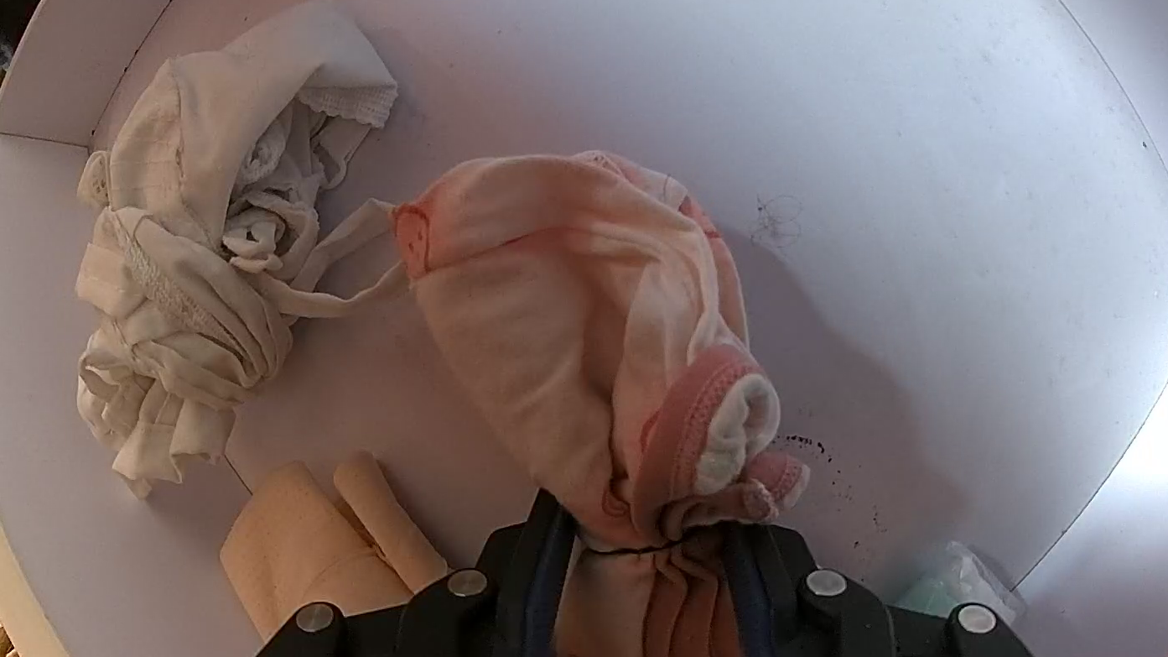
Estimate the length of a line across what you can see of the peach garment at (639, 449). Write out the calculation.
Real size ≈ 5.1 cm
Opposite edges: (546, 486), (776, 396)
Size in the image = √((776 − 546)² + (486 − 396)²) = 247 px
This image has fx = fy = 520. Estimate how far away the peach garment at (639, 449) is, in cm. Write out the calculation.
Distance from the camera = focal length × real size ÷ size in the image = 520 × 5.1 ÷ 247 = 10.7 cm
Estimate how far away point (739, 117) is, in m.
0.137
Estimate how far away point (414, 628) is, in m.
0.065
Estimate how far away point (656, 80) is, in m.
0.138
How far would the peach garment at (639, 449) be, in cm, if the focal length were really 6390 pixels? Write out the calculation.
Distance from the camera = focal length × real size ÷ size in the image = 6390 × 5.1 ÷ 247 = 131.9 cm
